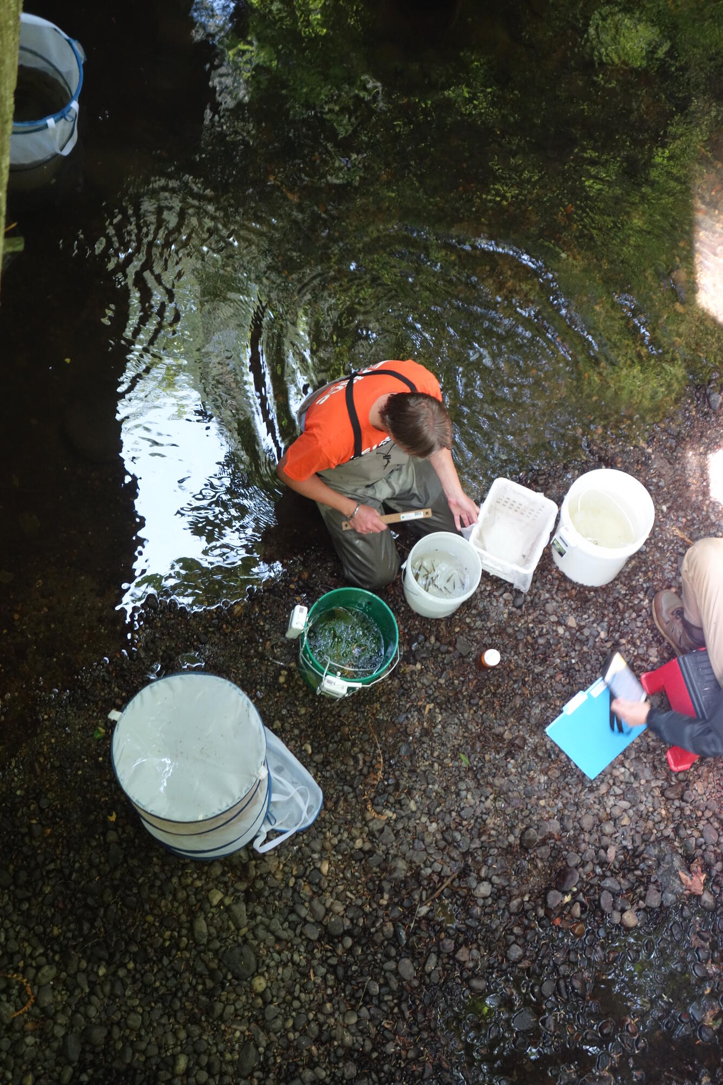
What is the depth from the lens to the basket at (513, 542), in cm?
557.9
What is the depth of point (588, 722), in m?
5.409
